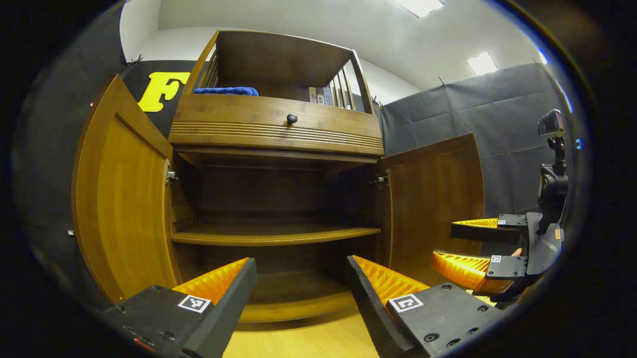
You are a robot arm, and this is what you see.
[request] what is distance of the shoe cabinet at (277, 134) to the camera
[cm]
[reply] 41.0
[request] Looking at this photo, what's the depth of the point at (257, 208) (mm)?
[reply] 694
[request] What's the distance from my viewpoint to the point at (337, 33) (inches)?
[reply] 59.1
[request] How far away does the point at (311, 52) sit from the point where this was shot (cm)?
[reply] 64.2
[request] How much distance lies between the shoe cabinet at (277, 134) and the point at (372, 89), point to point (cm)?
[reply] 181.6
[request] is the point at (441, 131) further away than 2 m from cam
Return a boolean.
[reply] False
